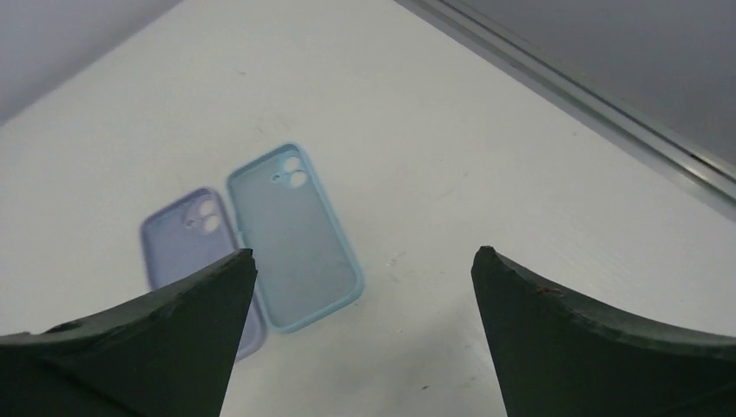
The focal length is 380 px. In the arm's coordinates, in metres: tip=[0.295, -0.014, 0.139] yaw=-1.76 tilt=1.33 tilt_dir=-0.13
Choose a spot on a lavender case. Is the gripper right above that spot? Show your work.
Lavender case: pixel (187, 239)
Going straight down, the gripper lands at: (409, 313)
Gap right in the picture ≈ -0.189 m
Gap up in the picture ≈ 0.070 m
Picture right, in the arm's axes = (cos(yaw), sin(yaw)) = (cos(-1.76), sin(-1.76)) = (-0.188, -0.982)
Picture up, in the arm's axes = (-sin(yaw), cos(yaw)) = (0.982, -0.188)
Move = gap right × picture right + gap up × picture up = -0.189 × (-0.188, -0.982) + 0.070 × (0.982, -0.188) = (0.104, 0.172) m
Goal = tip + move = (0.295, -0.014) + (0.104, 0.172) = (0.399, 0.158) m
Distance to move = √(0.104² + 0.172²) = 0.201 m
Lined up (within 0.02 m)? 0.201 ≥ 0.02, so no
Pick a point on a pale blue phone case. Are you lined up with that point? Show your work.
Pale blue phone case: pixel (310, 277)
Going straight down, the gripper lands at: (409, 313)
Gap right in the picture ≈ -0.074 m
Gap up in the picture ≈ 0.031 m
Picture right, in the arm's axes = (cos(yaw), sin(yaw)) = (cos(-1.76), sin(-1.76)) = (-0.188, -0.982)
Picture up, in the arm's axes = (-sin(yaw), cos(yaw)) = (0.982, -0.188)
Move = gap right × picture right + gap up × picture up = -0.074 × (-0.188, -0.982) + 0.031 × (0.982, -0.188) = (0.044, 0.067) m
Goal = tip + move = (0.295, -0.014) + (0.044, 0.067) = (0.339, 0.053) m
Distance to move = √(0.044² + 0.067²) = 0.080 m
Lined up (within 0.02 m)? 0.080 ≥ 0.02, so no
